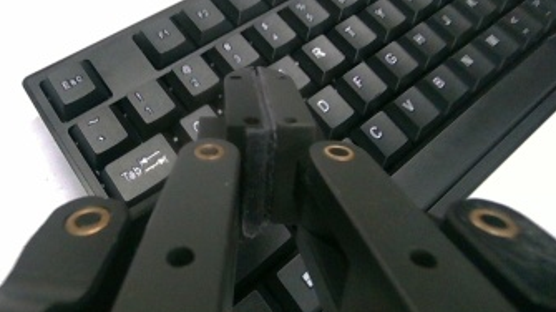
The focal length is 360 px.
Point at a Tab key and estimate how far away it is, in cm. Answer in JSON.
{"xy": [141, 166], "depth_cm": 11.5}
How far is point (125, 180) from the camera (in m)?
0.11
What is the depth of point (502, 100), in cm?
14.2
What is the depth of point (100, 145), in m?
0.12
